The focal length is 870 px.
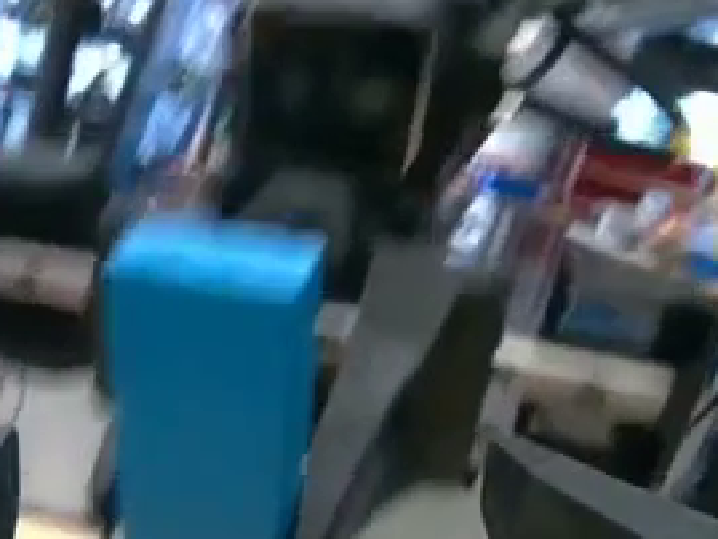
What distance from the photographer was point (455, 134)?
0.21 m

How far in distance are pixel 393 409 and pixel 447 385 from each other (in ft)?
0.09

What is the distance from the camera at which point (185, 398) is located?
12.9 centimetres

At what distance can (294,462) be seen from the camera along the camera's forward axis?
0.447 ft

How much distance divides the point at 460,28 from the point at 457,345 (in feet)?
0.23

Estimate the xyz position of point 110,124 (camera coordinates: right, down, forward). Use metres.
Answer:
(-0.334, -0.198, 1.144)

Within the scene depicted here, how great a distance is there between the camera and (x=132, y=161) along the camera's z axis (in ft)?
4.01

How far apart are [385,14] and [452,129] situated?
33 millimetres

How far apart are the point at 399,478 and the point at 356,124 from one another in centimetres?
8.2

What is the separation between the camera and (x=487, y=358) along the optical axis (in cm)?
19.2

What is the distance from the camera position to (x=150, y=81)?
1.17 metres

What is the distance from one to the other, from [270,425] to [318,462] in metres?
0.03

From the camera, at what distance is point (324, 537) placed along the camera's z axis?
0.471 ft

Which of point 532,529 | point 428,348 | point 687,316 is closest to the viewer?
point 532,529

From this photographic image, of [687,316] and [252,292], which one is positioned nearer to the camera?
[252,292]

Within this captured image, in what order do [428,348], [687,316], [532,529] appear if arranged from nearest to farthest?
[532,529]
[428,348]
[687,316]

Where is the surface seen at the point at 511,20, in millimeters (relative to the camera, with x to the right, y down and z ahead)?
(35, -59, 221)

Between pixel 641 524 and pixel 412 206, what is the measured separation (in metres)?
0.14

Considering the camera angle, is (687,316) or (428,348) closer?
(428,348)

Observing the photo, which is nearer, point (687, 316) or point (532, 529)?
point (532, 529)

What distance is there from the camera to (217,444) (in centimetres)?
13.1

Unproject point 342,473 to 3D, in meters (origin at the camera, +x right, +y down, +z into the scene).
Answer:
(-0.003, 0.035, 0.150)

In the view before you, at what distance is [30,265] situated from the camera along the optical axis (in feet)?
0.71
